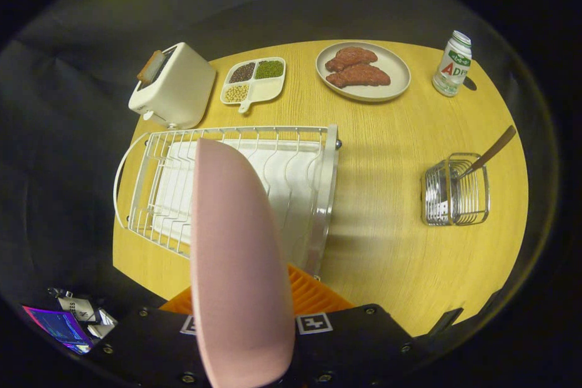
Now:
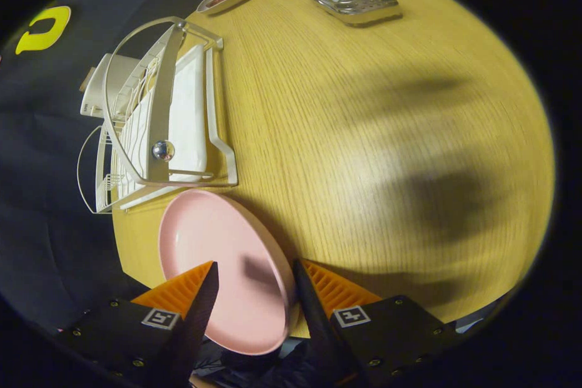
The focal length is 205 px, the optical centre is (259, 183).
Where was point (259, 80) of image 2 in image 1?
[359, 220]
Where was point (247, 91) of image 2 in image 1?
[348, 222]
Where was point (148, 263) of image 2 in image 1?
[181, 285]
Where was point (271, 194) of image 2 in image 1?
[337, 288]
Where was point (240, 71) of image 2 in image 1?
[348, 199]
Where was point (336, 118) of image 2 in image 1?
[384, 268]
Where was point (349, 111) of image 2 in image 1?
[390, 267]
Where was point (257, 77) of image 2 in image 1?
[359, 216]
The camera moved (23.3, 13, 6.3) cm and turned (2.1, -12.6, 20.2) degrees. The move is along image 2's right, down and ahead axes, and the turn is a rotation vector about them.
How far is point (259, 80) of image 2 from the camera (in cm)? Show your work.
Same point in image 1: (359, 220)
Lens distortion: too large to triangulate
Estimated depth: about 18.8 cm
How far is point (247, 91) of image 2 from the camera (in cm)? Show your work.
Same point in image 1: (348, 222)
Lens distortion: too large to triangulate
Estimated depth: about 19.7 cm
